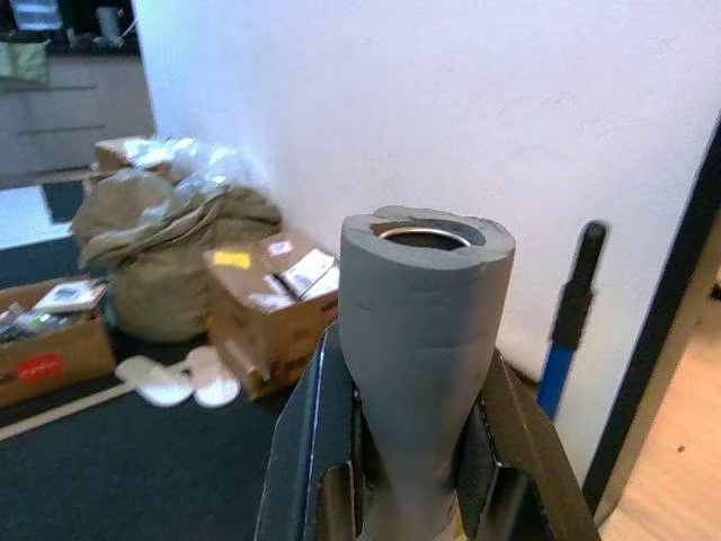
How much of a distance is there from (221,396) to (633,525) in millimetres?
988

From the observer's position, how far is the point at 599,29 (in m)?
0.631

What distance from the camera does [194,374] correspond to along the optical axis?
1.281 meters

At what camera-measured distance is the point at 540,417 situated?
7.3cm

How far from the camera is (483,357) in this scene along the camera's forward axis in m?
0.068

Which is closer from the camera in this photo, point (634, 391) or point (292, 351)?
point (634, 391)

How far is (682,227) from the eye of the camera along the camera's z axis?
0.615 metres

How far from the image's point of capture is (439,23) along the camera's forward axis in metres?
0.826

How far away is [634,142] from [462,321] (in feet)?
2.313

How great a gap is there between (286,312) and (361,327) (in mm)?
1031

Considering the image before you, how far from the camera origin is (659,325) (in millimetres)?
676

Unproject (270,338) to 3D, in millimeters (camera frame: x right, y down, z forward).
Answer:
(-212, 179, 1082)

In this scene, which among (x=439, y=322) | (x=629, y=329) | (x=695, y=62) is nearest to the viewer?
(x=439, y=322)

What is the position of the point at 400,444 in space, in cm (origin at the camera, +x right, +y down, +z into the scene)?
(0.6, 2.9, 7.3)

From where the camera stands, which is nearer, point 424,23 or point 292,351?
point 424,23

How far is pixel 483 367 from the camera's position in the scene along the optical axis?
0.228 feet

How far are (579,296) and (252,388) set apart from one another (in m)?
0.973

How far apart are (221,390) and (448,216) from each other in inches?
49.66

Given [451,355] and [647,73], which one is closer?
[451,355]

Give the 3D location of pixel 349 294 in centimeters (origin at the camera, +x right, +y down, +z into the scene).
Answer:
(-0.2, 0.5, 6.7)

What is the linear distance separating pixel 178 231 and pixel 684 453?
4.631 ft

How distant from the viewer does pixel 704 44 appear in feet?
1.810

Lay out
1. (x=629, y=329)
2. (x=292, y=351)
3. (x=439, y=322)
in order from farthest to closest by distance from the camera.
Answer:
(x=292, y=351)
(x=629, y=329)
(x=439, y=322)
